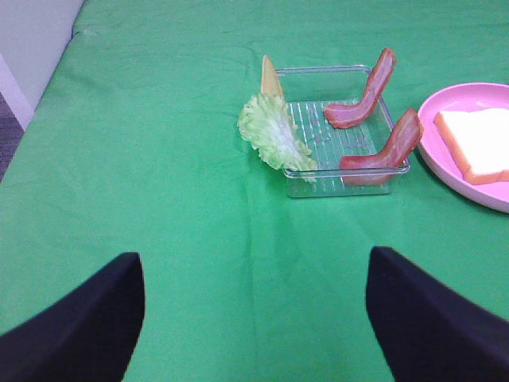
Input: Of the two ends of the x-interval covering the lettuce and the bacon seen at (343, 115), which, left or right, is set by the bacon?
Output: Right
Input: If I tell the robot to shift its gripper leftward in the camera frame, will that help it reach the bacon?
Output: No
